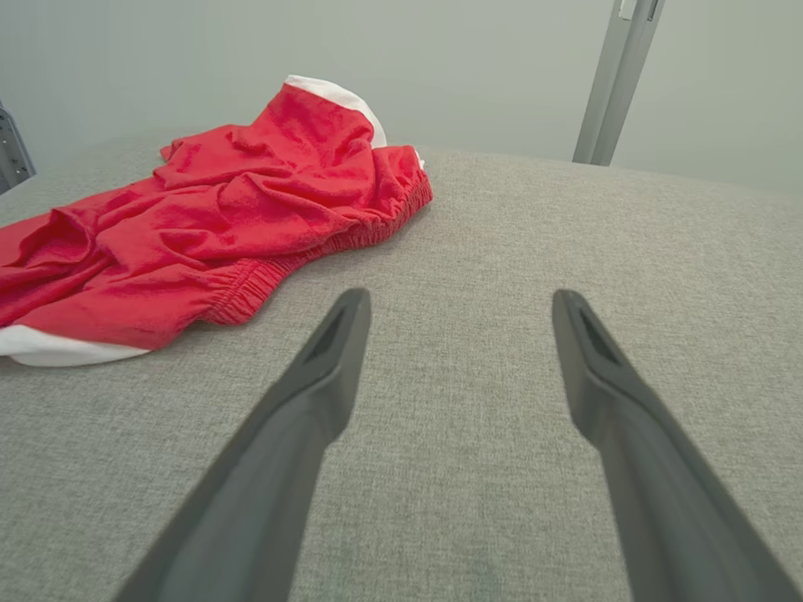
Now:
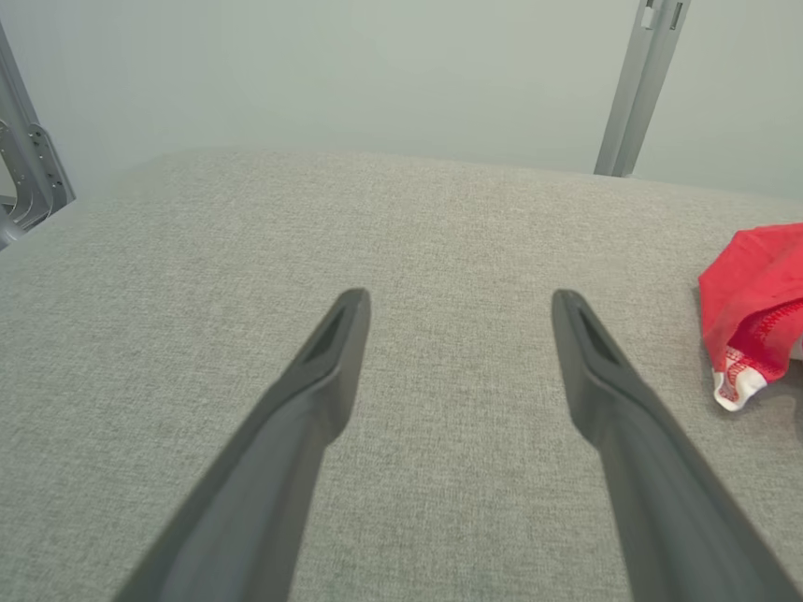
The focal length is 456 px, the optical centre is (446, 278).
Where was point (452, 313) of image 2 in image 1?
[413, 291]
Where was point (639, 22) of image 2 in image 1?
[617, 12]
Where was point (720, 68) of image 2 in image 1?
[696, 61]
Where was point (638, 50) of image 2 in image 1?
[615, 41]
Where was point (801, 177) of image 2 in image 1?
[775, 171]
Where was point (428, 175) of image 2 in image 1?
hidden
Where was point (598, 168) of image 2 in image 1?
[577, 156]
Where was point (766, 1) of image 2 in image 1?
out of view
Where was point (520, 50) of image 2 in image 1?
[497, 38]
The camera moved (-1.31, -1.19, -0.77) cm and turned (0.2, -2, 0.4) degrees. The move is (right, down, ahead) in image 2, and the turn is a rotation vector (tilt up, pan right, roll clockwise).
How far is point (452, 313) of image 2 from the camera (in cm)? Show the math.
Same point in image 1: (413, 291)
Lens distortion: small
With the camera's turn undone = (413, 291) rotated by (-0.2, 2, -0.4) degrees = (429, 293)
Shift in x = 429 - 452 = -23 px
Pixels from centre = 429 - 446 = -17 px
Depth = (focal length · move right - pixels from centre · move ahead) / shift = (456 · (-1.31) - (-17) · (-0.77)) / (-23) = (-597.36 - 13.09) / (-23) = -610.45 / (-23) = 26.5 cm
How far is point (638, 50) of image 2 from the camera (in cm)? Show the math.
Same point in image 1: (615, 41)
Lens distortion: small
With the camera's turn undone = (615, 41) rotated by (-0.2, 2, -0.4) degrees = (631, 39)
Shift in y = 39 - 50 = -11 px
Pixels from centre = 39 - 278 = -239 px
Depth = (focal length · move down - pixels from centre · move ahead) / shift = (456 · (-1.19) - (-239) · (-0.77)) / (-11) = (-542.64 - 184.03) / (-11) = -726.67 / (-11) = 66.1 cm
